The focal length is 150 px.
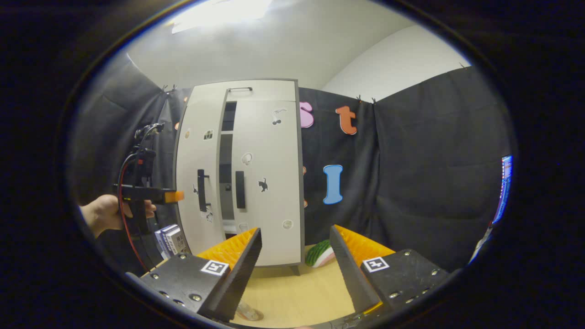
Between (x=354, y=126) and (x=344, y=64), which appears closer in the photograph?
(x=354, y=126)

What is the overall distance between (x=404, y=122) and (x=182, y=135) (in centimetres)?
143.1

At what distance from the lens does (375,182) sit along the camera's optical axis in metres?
1.087

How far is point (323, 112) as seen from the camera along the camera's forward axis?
1.030 meters

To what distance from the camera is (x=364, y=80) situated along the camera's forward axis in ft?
4.419

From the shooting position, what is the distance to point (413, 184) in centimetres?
79.3

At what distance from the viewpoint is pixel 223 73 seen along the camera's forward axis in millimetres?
1696

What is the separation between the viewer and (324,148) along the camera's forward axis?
101.5 cm

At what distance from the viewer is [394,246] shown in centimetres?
82.2

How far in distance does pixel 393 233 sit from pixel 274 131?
1.214 meters

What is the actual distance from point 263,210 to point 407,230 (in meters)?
1.066

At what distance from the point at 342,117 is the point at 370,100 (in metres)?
0.621

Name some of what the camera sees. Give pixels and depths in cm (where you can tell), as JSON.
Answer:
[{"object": "watermelon slice", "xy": [320, 252], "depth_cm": 69.4}, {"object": "bottle", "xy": [247, 311]}, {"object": "wooden table", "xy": [297, 292]}]

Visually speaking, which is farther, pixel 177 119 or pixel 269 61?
pixel 269 61

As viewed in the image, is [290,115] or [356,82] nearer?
[290,115]

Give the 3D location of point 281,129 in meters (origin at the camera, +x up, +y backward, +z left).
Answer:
(0.176, -0.567, 0.046)

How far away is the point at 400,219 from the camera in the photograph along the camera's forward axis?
0.846 m

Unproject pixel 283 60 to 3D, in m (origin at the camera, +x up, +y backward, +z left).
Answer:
(1.794, -1.609, 0.148)
